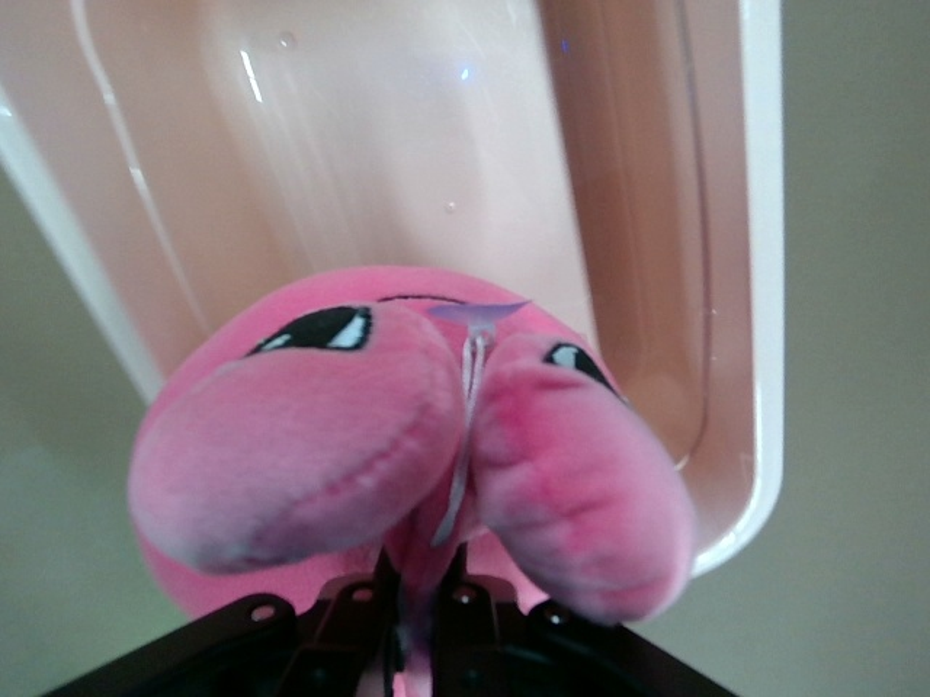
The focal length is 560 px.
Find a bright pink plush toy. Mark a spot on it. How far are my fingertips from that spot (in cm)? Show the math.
Where the fingertips would meet: pixel (431, 555), depth: about 16.4 cm
Bright pink plush toy: pixel (411, 413), depth: about 10.9 cm
Ahead = object depth - fingertip depth = 10.9 - 16.4 = -5.5 cm
Right of the fingertips: about 0.0 cm
Down from the fingertips: about -4.8 cm
Total distance = sqrt(ahead^2 + right^2 + down^2) = sqrt((-5.5)^2 + 0.0^2 + (-4.8)^2) = 7.3 cm
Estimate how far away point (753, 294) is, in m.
0.209
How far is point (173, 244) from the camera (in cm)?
26.8
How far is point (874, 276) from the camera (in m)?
0.354
